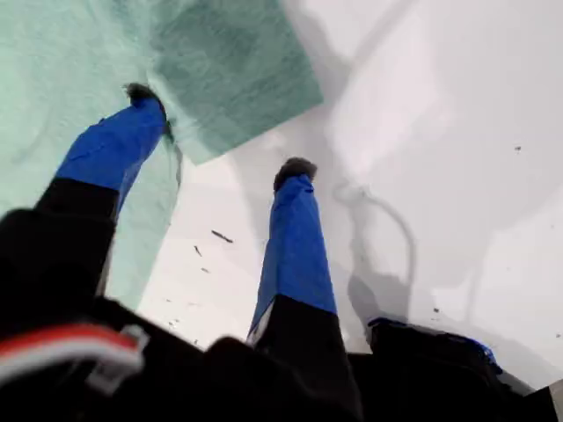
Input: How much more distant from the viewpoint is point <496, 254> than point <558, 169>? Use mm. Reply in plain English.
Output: Point <496, 254> sits 36 mm further back.
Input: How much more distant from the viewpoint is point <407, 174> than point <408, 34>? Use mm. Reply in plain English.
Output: Point <407, 174> sits 40 mm further back.
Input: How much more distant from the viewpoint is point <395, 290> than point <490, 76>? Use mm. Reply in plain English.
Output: Point <395, 290> sits 85 mm further back.
